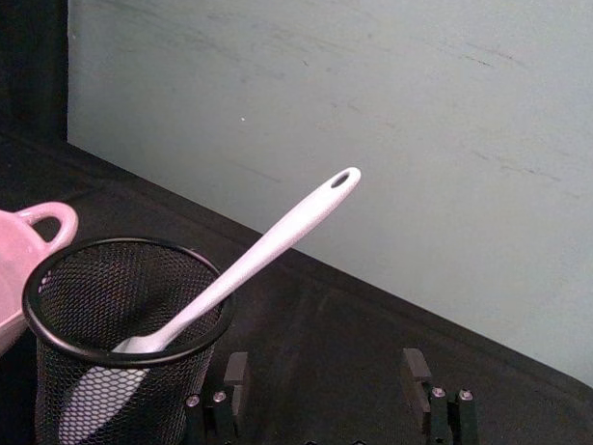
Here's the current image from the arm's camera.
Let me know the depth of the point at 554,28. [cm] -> 54.1 cm.
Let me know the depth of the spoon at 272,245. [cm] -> 18.1 cm.
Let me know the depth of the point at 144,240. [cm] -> 21.1 cm.
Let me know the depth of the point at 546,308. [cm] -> 69.2 cm.
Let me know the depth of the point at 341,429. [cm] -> 27.3 cm.
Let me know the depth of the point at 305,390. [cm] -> 28.8 cm.
